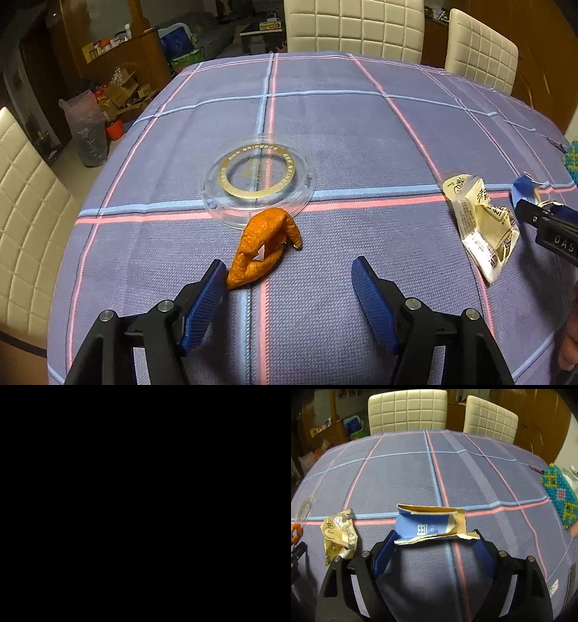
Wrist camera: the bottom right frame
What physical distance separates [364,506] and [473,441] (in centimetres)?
36.6

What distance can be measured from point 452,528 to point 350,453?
1.171ft

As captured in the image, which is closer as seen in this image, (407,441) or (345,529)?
(345,529)

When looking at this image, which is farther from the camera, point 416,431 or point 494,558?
point 416,431

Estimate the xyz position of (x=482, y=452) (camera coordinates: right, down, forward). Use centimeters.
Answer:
(13.9, -14.5, 26.9)

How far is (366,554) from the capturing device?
0.067 meters

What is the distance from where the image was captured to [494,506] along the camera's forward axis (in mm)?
158

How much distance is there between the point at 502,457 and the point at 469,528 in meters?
0.278

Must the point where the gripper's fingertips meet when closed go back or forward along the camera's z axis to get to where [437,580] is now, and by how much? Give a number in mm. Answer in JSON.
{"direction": "back", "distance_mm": 34}

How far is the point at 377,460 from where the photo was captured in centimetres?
21.2

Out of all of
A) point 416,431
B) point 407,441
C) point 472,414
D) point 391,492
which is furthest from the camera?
point 472,414

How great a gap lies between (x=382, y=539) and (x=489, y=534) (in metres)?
0.135

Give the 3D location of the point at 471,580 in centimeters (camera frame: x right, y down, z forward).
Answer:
(4.2, 8.4, 9.5)

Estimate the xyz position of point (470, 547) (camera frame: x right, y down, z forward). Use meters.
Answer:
(0.043, 0.052, 0.119)

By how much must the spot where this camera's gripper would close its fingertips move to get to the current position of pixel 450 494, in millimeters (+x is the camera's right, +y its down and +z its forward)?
(24, -50, 36)

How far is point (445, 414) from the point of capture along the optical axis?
41.6 cm

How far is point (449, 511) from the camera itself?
13.1cm

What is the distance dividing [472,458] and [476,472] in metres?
0.058

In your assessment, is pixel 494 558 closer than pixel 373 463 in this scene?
Yes

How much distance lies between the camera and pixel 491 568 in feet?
0.214

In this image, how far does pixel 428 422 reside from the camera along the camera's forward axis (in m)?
0.441

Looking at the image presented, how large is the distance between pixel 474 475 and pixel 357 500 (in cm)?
21.3

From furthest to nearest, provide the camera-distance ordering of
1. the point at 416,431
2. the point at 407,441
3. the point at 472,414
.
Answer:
the point at 472,414, the point at 416,431, the point at 407,441

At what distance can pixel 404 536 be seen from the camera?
119mm

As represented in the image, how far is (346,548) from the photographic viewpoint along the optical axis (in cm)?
8.1

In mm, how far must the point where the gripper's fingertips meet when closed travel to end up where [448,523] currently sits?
21

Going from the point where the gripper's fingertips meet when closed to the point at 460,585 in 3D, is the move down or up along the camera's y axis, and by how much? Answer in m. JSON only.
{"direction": "down", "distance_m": 0.050}
